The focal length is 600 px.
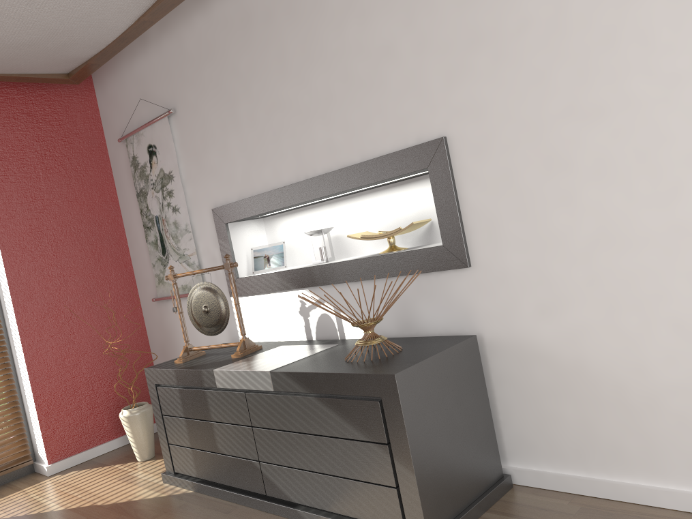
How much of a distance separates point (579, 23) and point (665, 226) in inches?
27.1

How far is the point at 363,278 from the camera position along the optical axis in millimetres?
2708

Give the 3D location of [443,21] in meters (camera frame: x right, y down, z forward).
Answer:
(0.36, -0.88, 2.24)

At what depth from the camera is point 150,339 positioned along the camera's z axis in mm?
4210

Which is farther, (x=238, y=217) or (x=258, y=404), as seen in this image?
(x=238, y=217)

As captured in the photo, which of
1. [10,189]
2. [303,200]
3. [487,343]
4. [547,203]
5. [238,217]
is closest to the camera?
[547,203]

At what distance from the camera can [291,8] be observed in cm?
276

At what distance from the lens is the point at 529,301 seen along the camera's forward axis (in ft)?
7.20

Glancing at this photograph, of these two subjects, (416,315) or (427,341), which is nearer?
(427,341)

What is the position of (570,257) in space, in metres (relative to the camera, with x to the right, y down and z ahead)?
(0.77, -0.01, 2.06)

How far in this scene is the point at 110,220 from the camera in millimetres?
4129

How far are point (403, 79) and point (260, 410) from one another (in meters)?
1.46

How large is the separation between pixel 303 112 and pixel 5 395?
258cm

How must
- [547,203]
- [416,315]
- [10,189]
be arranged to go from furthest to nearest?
1. [10,189]
2. [416,315]
3. [547,203]

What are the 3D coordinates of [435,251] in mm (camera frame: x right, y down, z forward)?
(360, -33, 2416)

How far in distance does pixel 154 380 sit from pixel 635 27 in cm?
258

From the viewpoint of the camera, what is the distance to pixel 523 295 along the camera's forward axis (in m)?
2.21

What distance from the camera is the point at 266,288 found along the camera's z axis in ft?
10.5

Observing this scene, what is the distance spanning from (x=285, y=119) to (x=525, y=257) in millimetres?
1369

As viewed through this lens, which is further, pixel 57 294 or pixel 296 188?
pixel 57 294

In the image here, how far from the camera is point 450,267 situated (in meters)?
2.38

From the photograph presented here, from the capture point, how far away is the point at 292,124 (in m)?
2.88

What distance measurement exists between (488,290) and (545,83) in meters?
0.77
